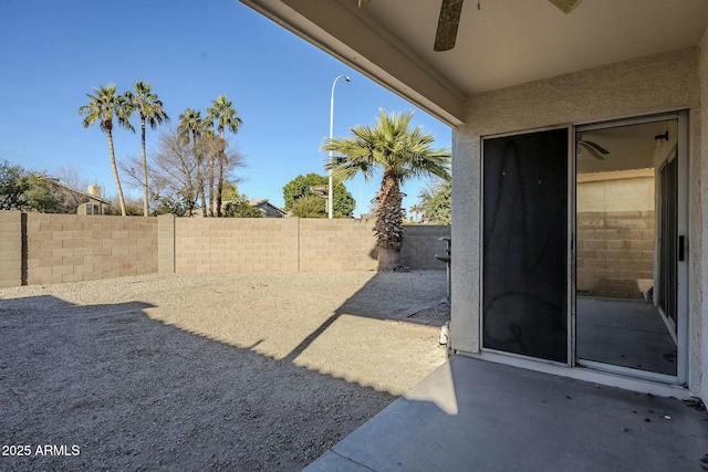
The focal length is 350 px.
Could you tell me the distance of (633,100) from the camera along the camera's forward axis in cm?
272

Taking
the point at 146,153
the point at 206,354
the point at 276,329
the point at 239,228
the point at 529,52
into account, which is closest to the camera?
the point at 529,52

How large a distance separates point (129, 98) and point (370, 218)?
14373 mm

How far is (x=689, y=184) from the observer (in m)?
2.54

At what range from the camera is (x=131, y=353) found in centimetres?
404

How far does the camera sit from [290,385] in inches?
126

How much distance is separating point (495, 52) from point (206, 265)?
409 inches

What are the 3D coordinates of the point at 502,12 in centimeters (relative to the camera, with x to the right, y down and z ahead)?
(89, -134, 211)

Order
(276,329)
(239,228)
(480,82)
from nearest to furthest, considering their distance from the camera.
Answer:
(480,82)
(276,329)
(239,228)

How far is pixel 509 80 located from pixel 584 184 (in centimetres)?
544

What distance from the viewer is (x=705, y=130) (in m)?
2.35

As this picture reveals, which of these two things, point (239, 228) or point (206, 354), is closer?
point (206, 354)

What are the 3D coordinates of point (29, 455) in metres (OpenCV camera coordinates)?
(-1.99, 1.35, 2.16)

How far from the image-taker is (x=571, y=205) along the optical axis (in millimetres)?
2938

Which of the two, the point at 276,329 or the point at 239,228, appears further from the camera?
the point at 239,228

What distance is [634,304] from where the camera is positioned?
5.97 meters

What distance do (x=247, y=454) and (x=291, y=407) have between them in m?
0.64

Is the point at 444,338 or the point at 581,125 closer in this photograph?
the point at 581,125

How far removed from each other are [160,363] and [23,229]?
7.15m

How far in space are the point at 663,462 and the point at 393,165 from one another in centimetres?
976

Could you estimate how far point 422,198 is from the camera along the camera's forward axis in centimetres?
3553

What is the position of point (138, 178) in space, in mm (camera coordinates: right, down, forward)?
(-12115, -3239, 19844)

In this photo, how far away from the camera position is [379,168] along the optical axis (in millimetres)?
11180
